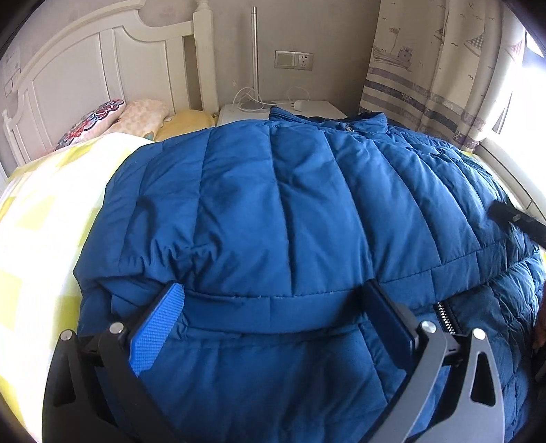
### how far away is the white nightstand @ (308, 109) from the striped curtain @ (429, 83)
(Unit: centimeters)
My estimate is 50.9 cm.

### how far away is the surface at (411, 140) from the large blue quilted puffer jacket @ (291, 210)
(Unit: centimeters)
My estimate is 27.9 cm.

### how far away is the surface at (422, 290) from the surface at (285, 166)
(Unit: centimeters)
My estimate is 12.0 cm.

